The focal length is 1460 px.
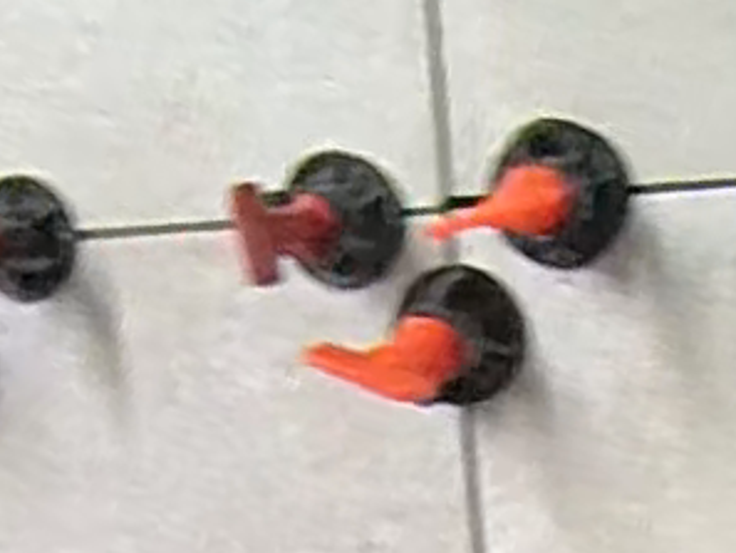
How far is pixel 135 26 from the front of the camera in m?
0.372

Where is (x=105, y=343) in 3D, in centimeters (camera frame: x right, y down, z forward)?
(-6.6, 1.7, 38.6)

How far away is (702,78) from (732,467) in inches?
3.45

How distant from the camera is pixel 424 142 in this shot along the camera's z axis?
344 millimetres

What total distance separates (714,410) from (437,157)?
87 mm

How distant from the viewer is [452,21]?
338 millimetres

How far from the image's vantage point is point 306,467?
370 mm

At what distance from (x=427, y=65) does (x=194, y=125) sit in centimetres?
6.4

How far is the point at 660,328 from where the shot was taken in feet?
1.073

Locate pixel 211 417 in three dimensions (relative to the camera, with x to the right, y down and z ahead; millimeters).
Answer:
(-39, 35, 378)

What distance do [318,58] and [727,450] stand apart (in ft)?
0.438

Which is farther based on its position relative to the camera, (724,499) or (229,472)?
(229,472)

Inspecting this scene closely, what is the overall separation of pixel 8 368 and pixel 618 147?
17.5 cm

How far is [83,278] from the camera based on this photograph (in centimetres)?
38.6

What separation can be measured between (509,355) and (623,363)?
0.028 metres

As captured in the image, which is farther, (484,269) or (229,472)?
(229,472)

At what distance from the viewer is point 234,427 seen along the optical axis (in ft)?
1.235

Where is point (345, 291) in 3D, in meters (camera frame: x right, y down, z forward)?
(-0.005, 0.004, 0.355)

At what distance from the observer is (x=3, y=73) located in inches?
15.31

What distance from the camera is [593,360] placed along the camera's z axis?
1.094ft

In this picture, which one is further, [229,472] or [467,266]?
[229,472]
